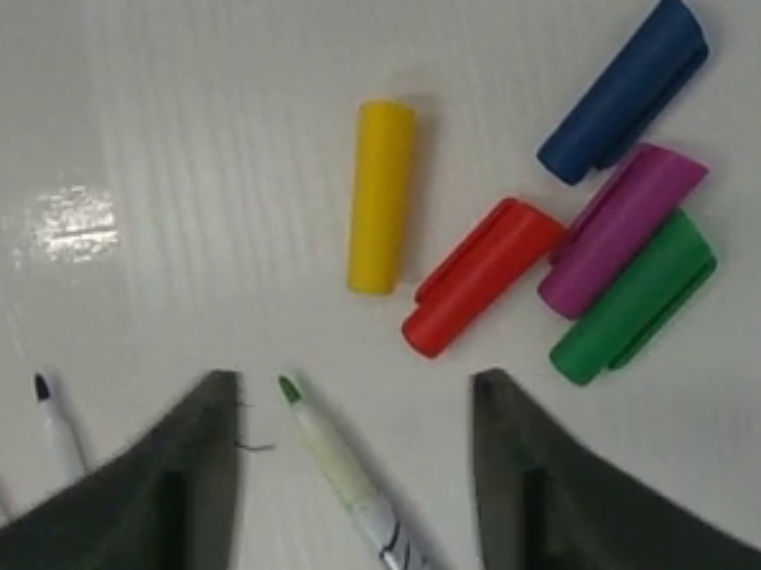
If you numbered the yellow cap @ column 383, row 189 and the blue cap @ column 660, row 57 from left to right, which would get number 1: the yellow cap @ column 383, row 189 or the blue cap @ column 660, row 57?
The yellow cap.

Sweeping your eyes left to right across the picture, which one do you see second, the blue cap @ column 660, row 57 or the red cap @ column 517, row 232?
The blue cap.

If the aim is to nudge the yellow cap @ column 383, row 189 so it ends up nearer the green cap @ column 678, row 260, should the gripper contact the yellow cap @ column 383, row 189 on its right or left side from the camera's perspective?
Left.

